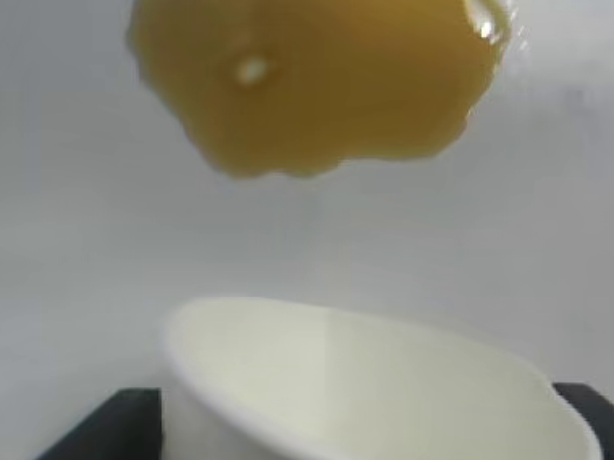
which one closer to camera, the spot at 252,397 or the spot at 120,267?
spot at 252,397
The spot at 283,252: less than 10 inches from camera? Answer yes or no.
yes
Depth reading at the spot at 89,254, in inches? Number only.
7.0
